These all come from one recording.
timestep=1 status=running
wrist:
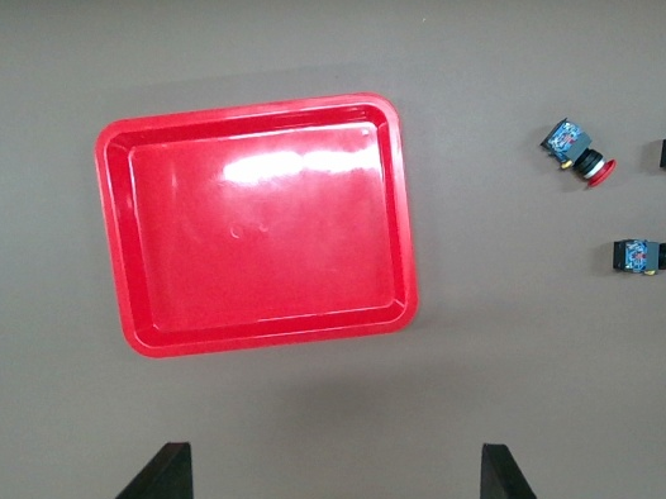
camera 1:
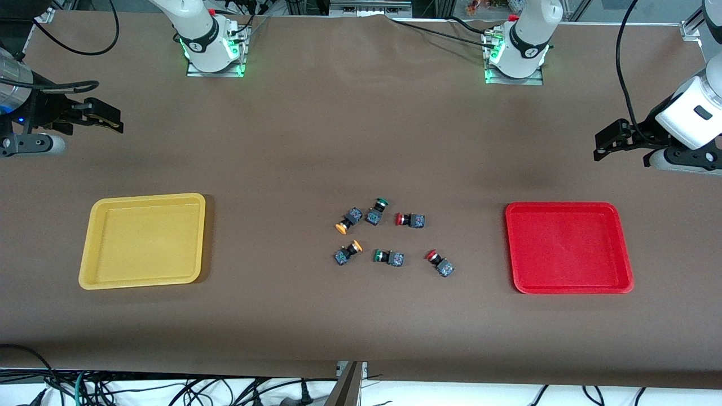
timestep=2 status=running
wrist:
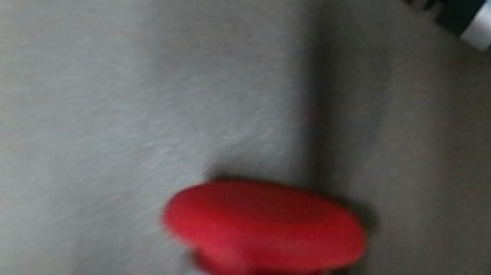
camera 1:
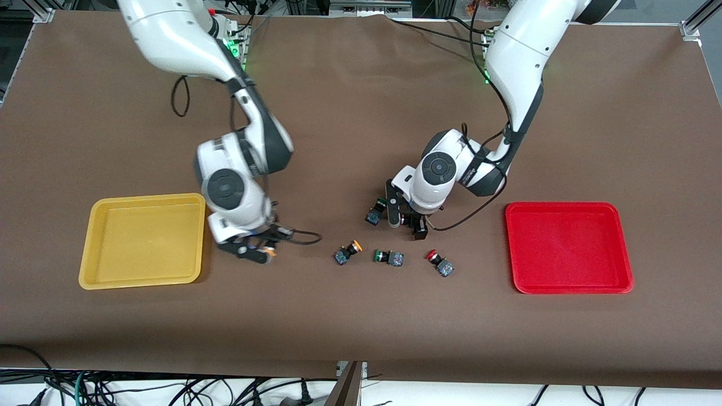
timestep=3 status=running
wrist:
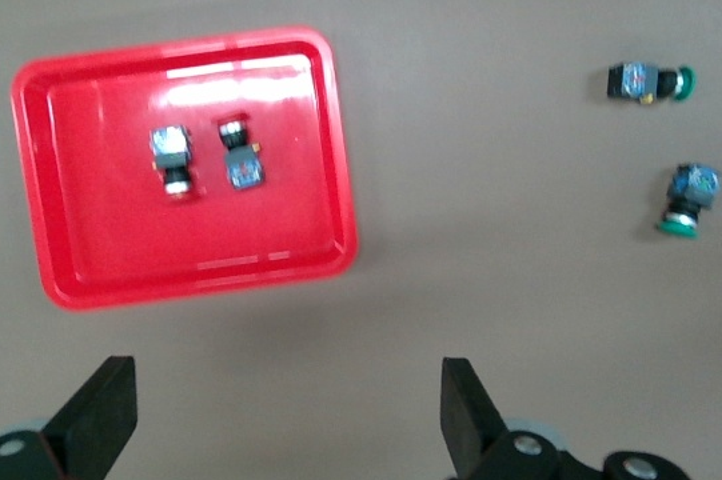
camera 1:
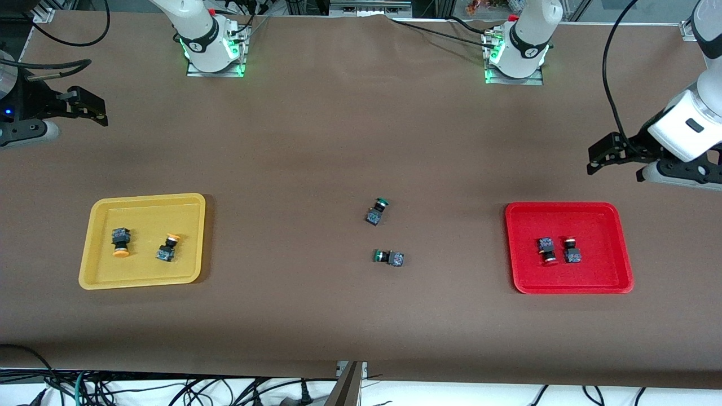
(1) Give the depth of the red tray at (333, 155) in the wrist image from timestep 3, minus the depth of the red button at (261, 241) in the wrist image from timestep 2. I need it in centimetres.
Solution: 41.9 cm
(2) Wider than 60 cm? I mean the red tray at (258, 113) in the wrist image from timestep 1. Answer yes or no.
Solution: no
